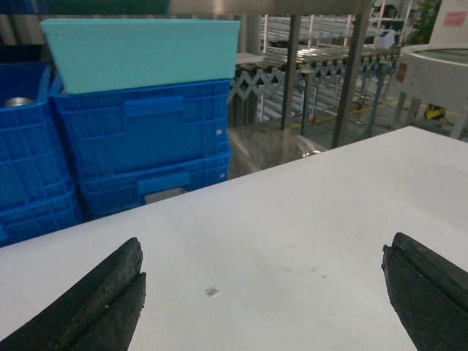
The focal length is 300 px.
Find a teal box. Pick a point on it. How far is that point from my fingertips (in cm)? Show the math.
Where the fingertips would meet: pixel (266, 249), depth ~ 10.0 cm
Teal box: pixel (142, 51), depth ~ 48.1 cm
Ahead = object depth - fingertip depth = 48.1 - 10.0 = 38.1 cm
Right of the fingertips ~ -16.8 cm
Down from the fingertips ~ -23.7 cm
Straight-line distance = sqrt(ahead**2 + right**2 + down**2) = sqrt(38.1**2 + (-16.8)**2 + (-23.7)**2) = 47.9 cm
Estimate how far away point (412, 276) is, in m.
0.085
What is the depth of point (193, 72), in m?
0.538
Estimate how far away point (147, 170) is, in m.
0.587
